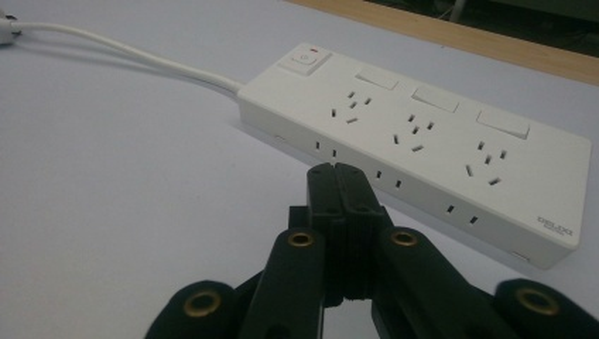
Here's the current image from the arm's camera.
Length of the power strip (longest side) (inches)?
~8.1 in
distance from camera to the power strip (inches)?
~6.7 in
